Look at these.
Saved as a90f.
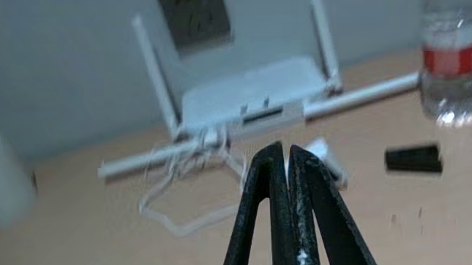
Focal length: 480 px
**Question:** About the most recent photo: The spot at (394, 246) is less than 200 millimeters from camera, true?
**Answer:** no

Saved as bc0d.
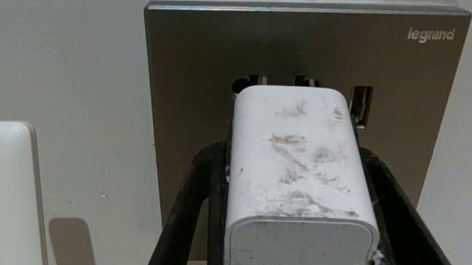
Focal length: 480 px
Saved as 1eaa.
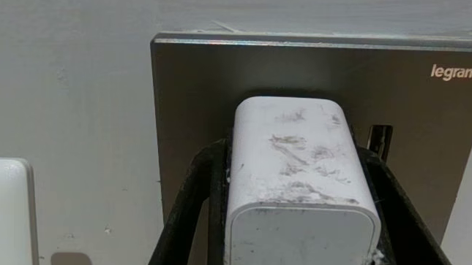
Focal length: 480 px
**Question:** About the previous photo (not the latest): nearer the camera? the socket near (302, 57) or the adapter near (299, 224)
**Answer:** adapter

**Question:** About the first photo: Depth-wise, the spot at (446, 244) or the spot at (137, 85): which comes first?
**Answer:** spot at (446, 244)

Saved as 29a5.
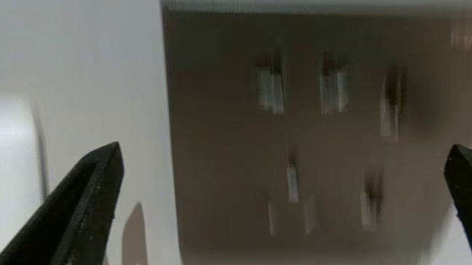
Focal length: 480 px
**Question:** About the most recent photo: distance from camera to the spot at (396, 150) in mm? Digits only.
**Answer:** 134

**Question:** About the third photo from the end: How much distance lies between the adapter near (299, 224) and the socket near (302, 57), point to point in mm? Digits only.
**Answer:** 54

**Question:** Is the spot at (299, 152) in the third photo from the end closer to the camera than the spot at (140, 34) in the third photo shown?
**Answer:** yes

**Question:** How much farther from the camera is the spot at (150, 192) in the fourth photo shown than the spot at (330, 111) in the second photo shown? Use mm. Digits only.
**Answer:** 33

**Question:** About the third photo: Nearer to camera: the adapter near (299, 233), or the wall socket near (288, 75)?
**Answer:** adapter

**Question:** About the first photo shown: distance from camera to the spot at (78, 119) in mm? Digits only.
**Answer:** 804

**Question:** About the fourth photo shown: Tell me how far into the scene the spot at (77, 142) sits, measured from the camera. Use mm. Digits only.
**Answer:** 141

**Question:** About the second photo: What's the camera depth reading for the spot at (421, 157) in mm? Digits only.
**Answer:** 146

